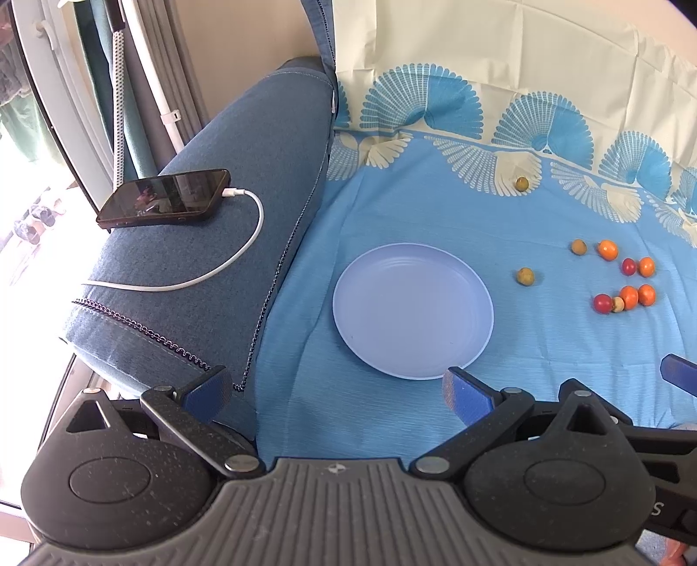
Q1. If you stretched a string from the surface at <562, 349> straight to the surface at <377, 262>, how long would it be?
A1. 273 mm

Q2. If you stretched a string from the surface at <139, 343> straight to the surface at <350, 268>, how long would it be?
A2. 262 mm

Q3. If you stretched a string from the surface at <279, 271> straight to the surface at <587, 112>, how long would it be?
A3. 727 mm

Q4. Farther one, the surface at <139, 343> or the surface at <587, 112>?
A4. the surface at <587, 112>

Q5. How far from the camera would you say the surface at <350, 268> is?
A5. 403 mm

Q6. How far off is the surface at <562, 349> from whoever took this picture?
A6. 341 mm

